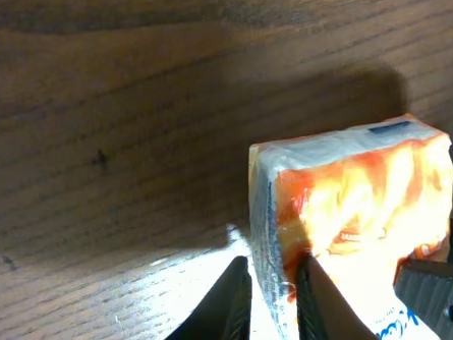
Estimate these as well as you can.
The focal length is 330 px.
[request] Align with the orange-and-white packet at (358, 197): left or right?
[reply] right
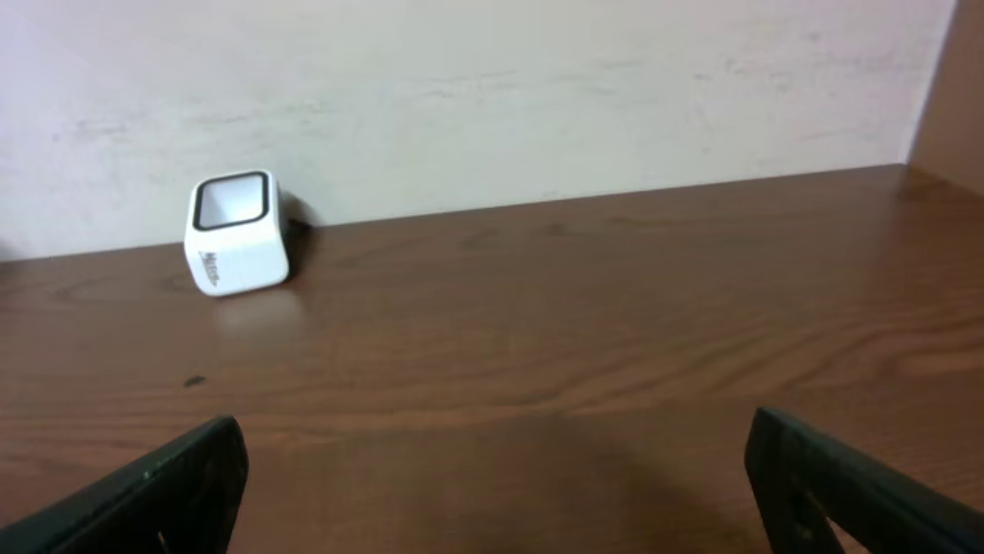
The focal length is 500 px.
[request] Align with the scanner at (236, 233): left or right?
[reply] left
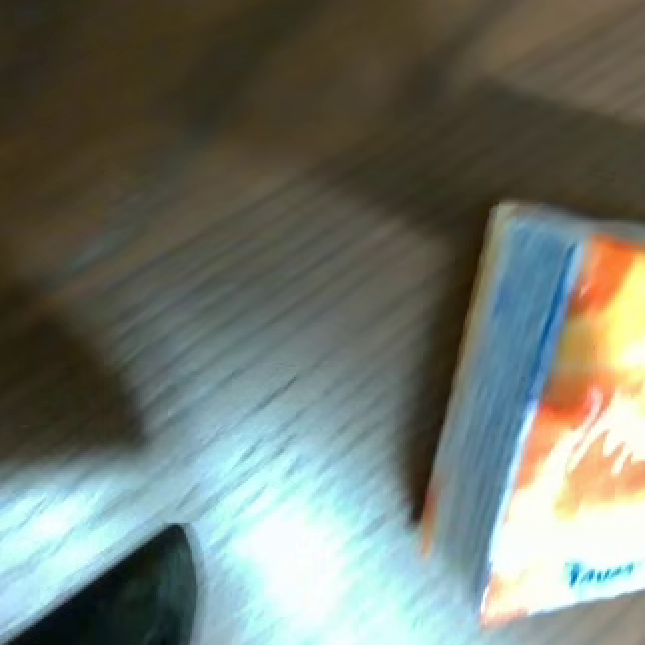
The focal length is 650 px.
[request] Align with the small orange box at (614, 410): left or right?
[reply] right
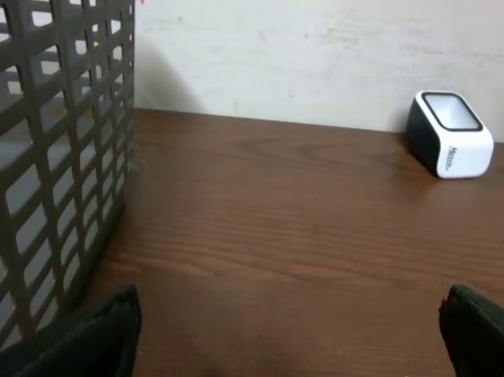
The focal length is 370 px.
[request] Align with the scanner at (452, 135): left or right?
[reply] right
